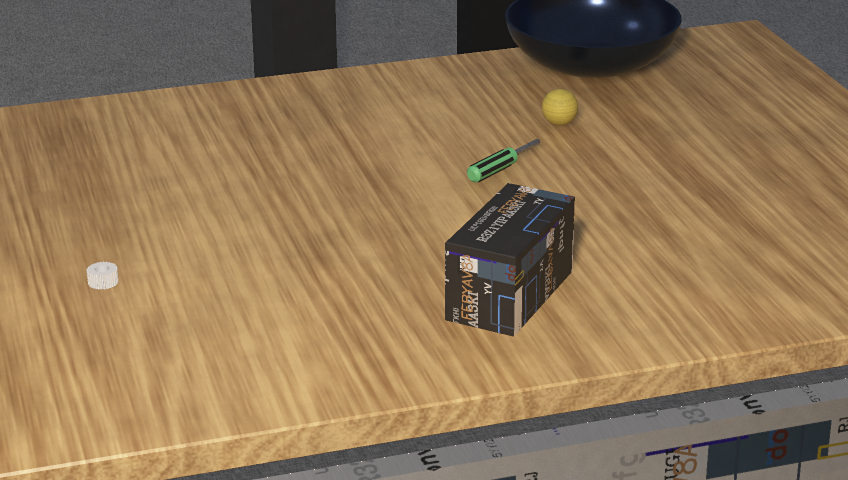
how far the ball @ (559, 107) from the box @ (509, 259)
1.4 feet
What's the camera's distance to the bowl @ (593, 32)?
7.1 feet
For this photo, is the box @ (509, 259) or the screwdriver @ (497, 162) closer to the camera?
The box
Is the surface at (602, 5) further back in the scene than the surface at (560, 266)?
Yes
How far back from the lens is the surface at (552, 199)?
5.4 feet
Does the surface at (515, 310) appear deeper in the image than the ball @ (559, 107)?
No
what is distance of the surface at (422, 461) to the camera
3.6 feet
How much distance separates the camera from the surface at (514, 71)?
6.9 feet
